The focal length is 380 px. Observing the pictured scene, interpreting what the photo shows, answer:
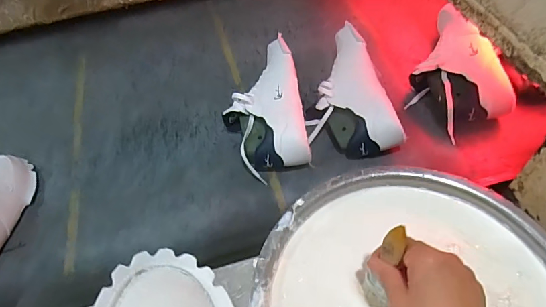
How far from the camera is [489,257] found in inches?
16.52

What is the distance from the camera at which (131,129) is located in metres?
0.72

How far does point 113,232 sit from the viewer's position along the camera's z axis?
594 mm

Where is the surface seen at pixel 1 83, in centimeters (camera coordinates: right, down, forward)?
(-58.9, -15.2, 81.3)

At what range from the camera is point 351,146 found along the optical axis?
2.027 feet

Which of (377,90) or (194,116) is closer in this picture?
(377,90)

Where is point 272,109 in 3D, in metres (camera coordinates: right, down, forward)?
(-0.001, -0.072, 0.612)

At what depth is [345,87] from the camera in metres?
0.64

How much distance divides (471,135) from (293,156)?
31.9cm

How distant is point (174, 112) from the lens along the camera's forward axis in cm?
73.9

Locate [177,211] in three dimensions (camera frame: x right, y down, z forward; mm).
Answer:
(-154, 93, 603)

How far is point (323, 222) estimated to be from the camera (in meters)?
0.45

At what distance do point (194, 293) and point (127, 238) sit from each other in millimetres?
300

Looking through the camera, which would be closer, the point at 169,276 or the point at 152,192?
the point at 169,276

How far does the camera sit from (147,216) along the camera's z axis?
60.4 centimetres

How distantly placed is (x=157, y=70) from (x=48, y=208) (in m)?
0.35

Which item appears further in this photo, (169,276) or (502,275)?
(502,275)

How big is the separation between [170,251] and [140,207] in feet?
0.98

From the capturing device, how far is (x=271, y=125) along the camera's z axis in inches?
23.55

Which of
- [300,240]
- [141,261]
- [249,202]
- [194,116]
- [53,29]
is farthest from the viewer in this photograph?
[53,29]

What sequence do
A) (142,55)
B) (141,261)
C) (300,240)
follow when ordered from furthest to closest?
1. (142,55)
2. (300,240)
3. (141,261)

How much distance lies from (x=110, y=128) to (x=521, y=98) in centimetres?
75.0

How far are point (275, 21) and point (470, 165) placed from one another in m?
0.54
